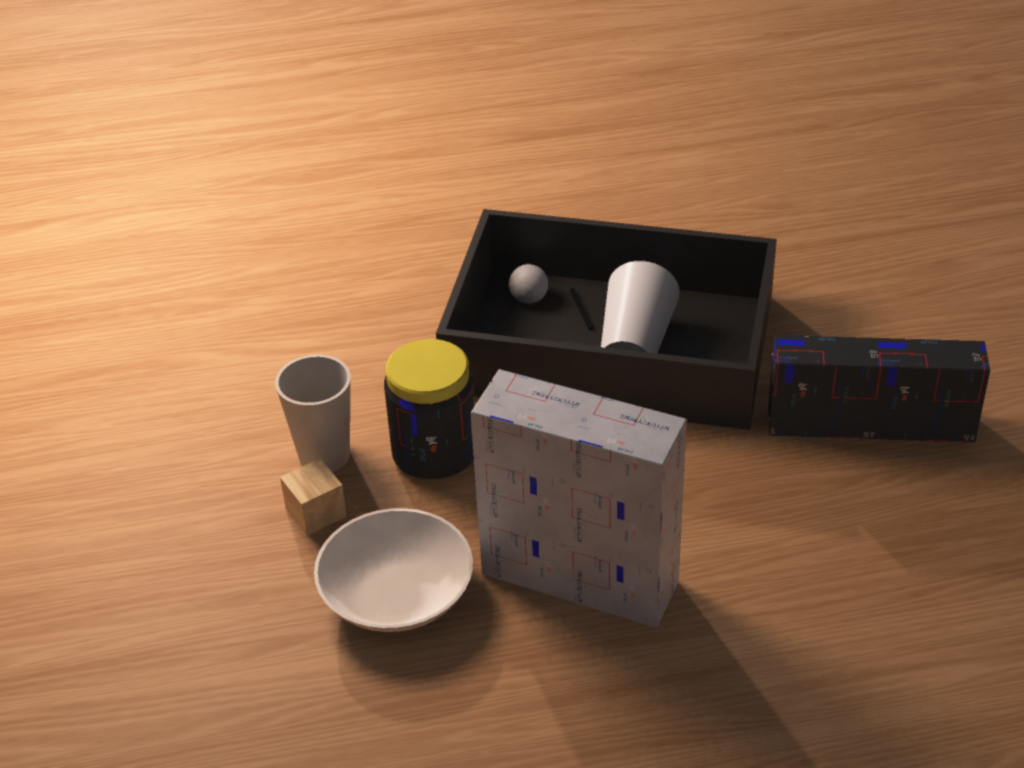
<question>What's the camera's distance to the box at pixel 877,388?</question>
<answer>5.0 ft</answer>
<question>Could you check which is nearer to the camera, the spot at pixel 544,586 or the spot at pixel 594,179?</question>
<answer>The spot at pixel 544,586</answer>
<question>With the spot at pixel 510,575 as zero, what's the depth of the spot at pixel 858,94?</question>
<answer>1.8 ft</answer>
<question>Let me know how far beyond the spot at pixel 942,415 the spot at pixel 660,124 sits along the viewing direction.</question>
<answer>1.4 ft</answer>
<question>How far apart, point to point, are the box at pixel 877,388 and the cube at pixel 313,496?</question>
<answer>1.7 ft</answer>
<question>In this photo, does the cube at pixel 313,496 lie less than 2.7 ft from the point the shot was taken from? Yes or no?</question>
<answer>No</answer>
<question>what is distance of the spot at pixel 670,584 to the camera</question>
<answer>4.7 ft</answer>
